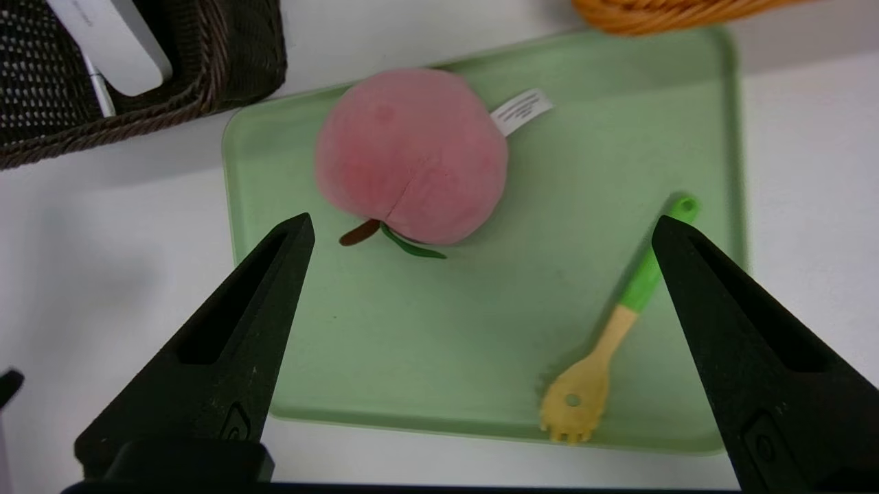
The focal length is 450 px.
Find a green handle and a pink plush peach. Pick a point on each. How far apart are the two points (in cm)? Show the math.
Green handle: at (644, 282), depth: about 27.3 cm
Pink plush peach: at (411, 155), depth: about 24.3 cm
Difference across the image: about 15.8 cm
Depth difference = 27.3 - 24.3 = 3.0 cm
Distance = sqrt(difference across the image^2 + depth difference^2) = sqrt(15.8^2 + 3.0^2) = 16.1 cm
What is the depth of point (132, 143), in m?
0.440
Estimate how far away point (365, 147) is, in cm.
24.7
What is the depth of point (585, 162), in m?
0.292
